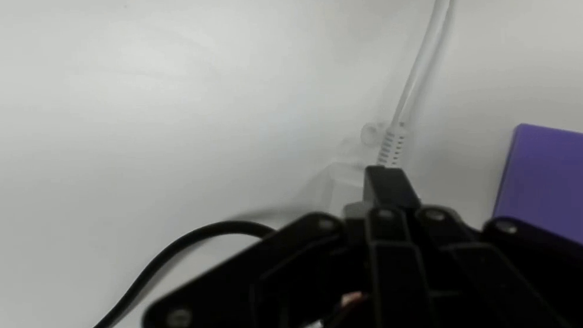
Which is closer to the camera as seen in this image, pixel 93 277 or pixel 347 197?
pixel 347 197

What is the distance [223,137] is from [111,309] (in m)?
0.137

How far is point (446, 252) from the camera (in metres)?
0.104

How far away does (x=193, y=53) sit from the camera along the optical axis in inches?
10.23

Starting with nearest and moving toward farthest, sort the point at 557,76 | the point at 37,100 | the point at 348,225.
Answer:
the point at 348,225 → the point at 557,76 → the point at 37,100

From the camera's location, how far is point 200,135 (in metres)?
0.268

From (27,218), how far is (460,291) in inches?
11.03

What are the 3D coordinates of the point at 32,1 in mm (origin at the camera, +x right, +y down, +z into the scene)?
(-154, -97, 261)

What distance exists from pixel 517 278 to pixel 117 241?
0.824ft

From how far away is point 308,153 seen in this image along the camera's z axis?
266mm

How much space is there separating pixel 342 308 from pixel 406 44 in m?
0.195

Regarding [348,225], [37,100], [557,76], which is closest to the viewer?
[348,225]

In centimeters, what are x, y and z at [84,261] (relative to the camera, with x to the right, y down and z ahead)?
(-13.3, 6.3, 28.8)

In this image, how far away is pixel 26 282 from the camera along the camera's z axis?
0.294 m

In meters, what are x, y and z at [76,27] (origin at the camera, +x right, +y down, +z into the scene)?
(-0.128, -0.082, 0.262)

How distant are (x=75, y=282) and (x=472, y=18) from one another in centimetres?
29.8

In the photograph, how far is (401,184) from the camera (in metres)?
0.149

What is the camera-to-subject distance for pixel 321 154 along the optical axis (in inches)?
10.45

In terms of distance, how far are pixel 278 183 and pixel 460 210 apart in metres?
0.115

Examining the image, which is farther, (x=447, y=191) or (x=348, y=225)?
(x=447, y=191)

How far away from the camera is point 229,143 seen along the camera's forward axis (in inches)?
10.56

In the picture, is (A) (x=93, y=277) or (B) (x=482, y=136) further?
(A) (x=93, y=277)

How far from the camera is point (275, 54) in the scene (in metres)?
0.257
